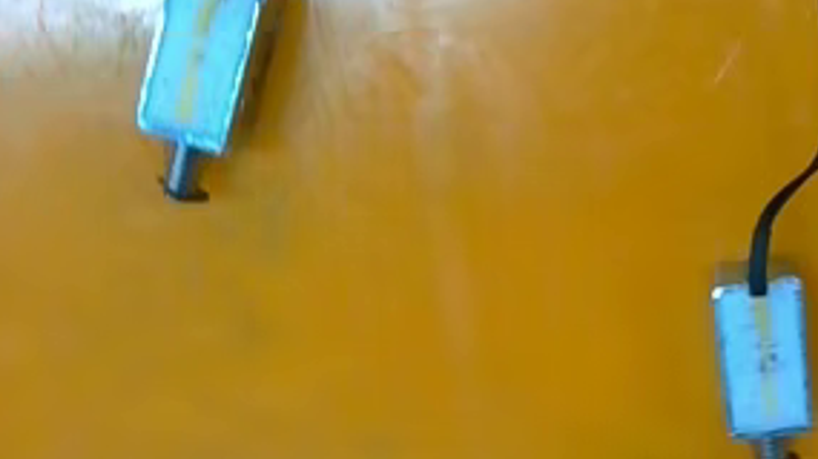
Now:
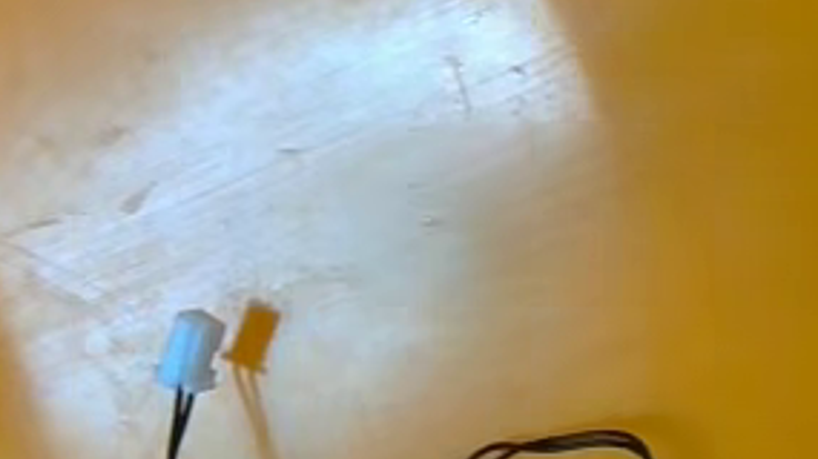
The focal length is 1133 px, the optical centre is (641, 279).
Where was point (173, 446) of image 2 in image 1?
out of view
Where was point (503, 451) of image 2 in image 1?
out of view
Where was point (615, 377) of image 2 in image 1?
out of view
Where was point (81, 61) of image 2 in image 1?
out of view
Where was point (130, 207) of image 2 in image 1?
out of view
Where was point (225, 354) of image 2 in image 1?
out of view
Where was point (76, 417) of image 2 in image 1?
out of view
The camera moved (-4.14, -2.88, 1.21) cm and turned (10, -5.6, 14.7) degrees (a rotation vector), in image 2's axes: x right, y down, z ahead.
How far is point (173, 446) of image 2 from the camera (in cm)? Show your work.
Same point in image 1: out of view, so can't triangulate
Estimated depth: about 13.9 cm
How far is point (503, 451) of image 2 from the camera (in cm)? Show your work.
Same point in image 1: out of view, so can't triangulate
Estimated depth: about 13.6 cm
